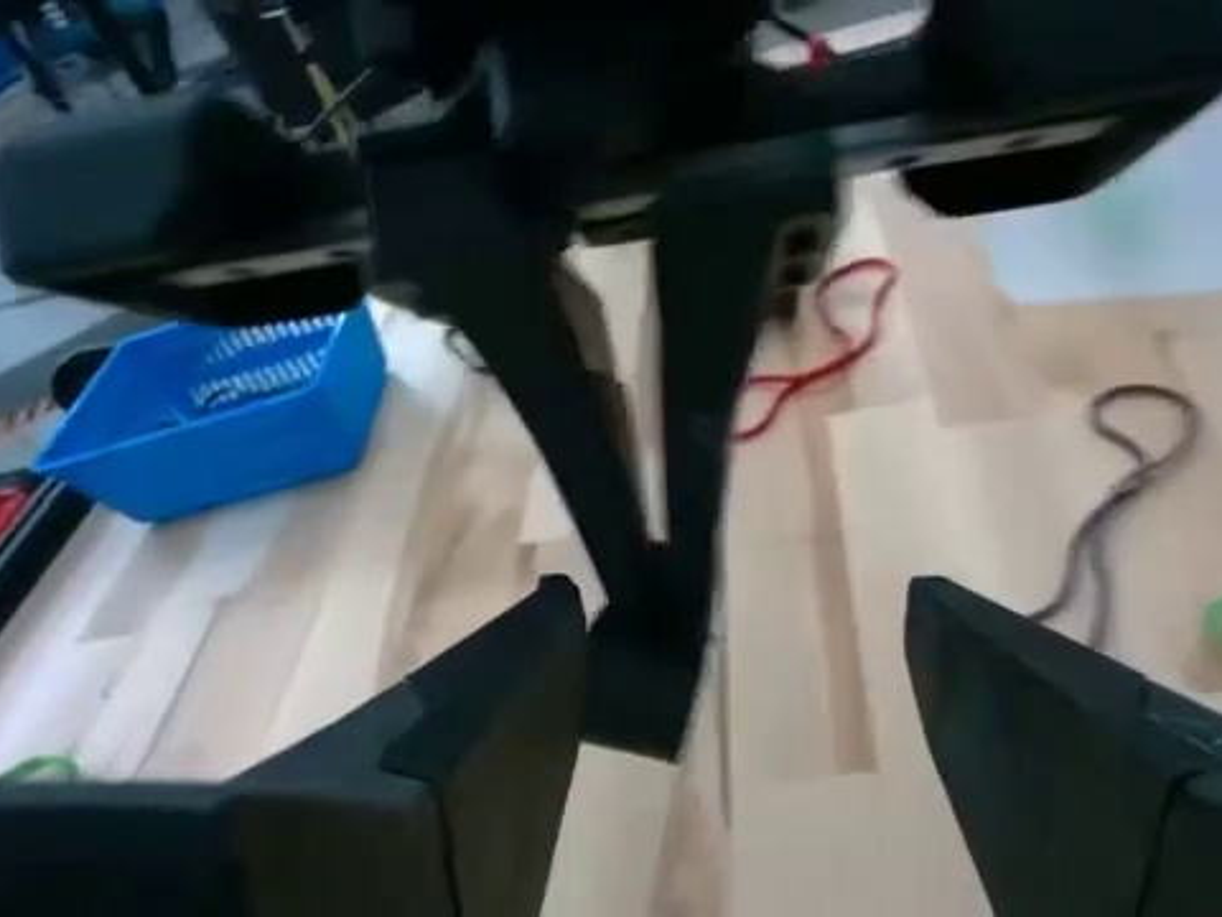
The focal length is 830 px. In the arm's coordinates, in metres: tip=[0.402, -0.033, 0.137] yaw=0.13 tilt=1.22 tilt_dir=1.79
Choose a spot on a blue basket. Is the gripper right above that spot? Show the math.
Blue basket: at (222, 416)
Where the gripper would land: below the picture
Offset right in the picture ≈ -0.243 m
Offset up in the picture ≈ 0.224 m
Picture right, in the arm's axes = (cos(yaw), sin(yaw)) = (cos(0.13), sin(0.13)) = (0.992, 0.130)
Picture up, in the arm's axes = (-sin(yaw), cos(yaw)) = (-0.130, 0.992)
Move = offset right × picture right + offset up × picture up = -0.243 × (0.992, 0.130) + 0.224 × (-0.130, 0.992) = (-0.270, 0.191) m
New position = tip + move = (0.402, -0.033) + (-0.270, 0.191) = (0.132, 0.158) m
Distance to move = √((-0.270)² + 0.191²) = 0.331 m
Lined up (within 0.02 m)? 0.331 ≥ 0.02, so no
